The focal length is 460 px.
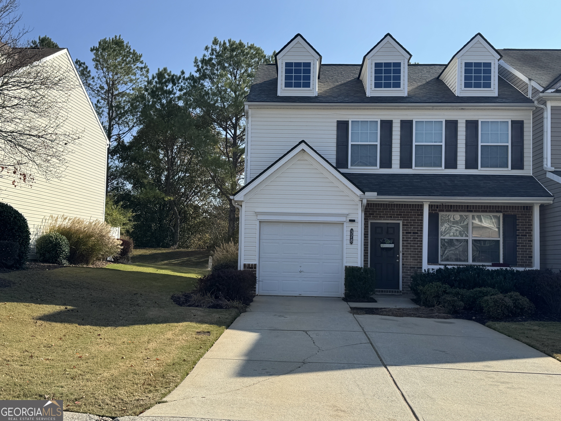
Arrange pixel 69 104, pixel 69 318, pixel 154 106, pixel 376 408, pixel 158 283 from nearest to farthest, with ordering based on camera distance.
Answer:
pixel 376 408
pixel 69 318
pixel 158 283
pixel 69 104
pixel 154 106

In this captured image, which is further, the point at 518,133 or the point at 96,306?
the point at 518,133

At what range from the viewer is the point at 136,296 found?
37.8 ft

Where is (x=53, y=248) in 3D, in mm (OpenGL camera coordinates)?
(-7716, -1273, -15539)

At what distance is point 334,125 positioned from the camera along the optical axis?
618 inches

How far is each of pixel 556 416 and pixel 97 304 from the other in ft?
28.4

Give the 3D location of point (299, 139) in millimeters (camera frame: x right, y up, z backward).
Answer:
(639, 2415, -15633)

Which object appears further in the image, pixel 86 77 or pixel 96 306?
pixel 86 77

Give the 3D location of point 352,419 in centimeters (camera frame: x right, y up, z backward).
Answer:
(75, -217, -476)

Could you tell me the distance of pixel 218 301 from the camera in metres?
11.2

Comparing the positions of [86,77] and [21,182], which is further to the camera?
[86,77]

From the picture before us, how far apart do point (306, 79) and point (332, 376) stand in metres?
12.4

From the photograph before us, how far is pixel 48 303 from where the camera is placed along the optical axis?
9.59 m

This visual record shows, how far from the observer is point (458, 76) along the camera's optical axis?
16.2m

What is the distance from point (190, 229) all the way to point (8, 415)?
2893 centimetres

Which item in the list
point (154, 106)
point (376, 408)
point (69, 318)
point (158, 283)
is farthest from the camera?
point (154, 106)

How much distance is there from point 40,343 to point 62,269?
7.41 metres

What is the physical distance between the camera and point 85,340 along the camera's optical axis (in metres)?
7.35

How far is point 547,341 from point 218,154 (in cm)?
2519

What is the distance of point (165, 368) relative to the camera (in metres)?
6.20

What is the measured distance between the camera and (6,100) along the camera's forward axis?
39.3ft

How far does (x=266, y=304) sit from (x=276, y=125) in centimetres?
652

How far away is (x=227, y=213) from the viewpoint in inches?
1321
